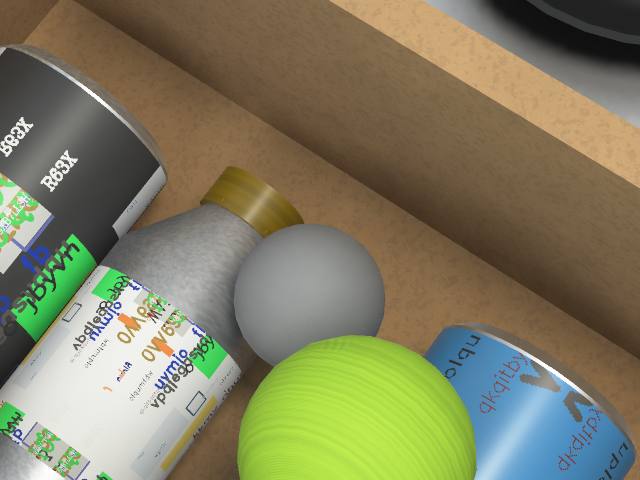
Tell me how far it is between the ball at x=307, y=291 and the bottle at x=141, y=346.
0.053 meters
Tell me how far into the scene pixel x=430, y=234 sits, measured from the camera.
0.535 meters
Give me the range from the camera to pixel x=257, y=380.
0.521 meters
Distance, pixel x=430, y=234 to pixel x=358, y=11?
0.120 meters
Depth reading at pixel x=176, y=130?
0.553 meters
